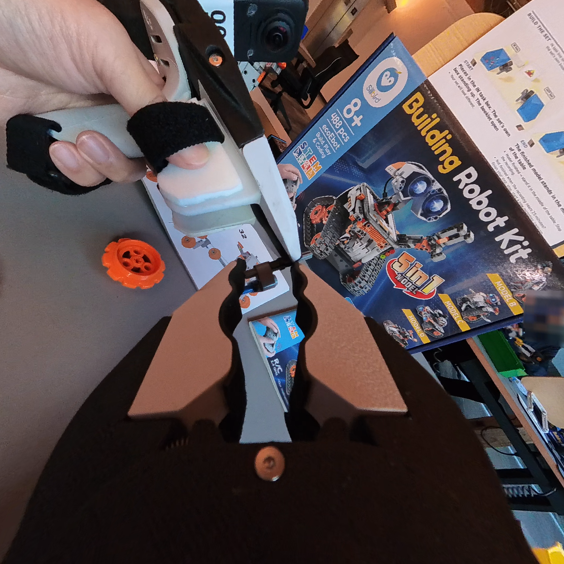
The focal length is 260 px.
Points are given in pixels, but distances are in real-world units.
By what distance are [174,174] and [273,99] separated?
335.0cm

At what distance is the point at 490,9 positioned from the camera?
178.76 inches

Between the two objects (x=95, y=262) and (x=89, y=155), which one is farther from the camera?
(x=95, y=262)

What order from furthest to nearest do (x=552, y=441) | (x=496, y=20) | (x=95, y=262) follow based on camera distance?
1. (x=552, y=441)
2. (x=496, y=20)
3. (x=95, y=262)

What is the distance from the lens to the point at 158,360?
2.96 inches

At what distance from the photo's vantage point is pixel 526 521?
261.1 centimetres

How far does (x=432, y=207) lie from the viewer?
283 millimetres

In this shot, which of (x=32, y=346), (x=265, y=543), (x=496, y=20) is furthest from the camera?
(x=496, y=20)

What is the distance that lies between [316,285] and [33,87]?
15.5cm

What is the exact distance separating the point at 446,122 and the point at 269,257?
228 mm

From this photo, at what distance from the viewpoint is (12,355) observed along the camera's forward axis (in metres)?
0.119

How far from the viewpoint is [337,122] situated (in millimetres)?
321

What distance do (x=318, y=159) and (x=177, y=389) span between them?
343 millimetres

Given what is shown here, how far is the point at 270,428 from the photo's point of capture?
7.98 inches

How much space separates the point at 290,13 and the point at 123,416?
232mm

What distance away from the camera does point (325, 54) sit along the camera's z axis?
8.660 ft

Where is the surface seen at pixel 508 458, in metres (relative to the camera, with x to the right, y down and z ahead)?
(2.062, 1.614, 2.383)

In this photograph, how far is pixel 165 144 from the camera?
0.114 m

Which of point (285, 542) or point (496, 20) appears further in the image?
point (496, 20)

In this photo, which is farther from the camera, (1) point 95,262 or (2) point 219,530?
(1) point 95,262

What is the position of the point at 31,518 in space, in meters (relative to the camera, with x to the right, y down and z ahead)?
(-0.046, 0.043, 0.044)

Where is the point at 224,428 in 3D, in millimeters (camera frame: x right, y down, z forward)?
(-39, 98, 169)

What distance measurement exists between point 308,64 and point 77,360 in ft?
9.502
